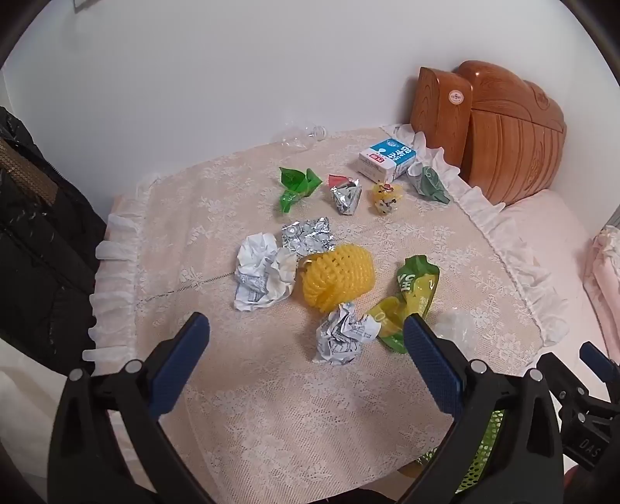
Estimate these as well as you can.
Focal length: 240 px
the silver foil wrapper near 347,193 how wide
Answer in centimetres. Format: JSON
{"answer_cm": 4.1}
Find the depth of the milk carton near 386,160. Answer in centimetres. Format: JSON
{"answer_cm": 37.2}
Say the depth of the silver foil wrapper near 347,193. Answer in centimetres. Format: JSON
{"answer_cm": 34.4}
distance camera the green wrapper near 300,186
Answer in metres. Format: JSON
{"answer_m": 0.333}
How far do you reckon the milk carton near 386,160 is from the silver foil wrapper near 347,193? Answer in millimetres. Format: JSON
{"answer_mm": 107}
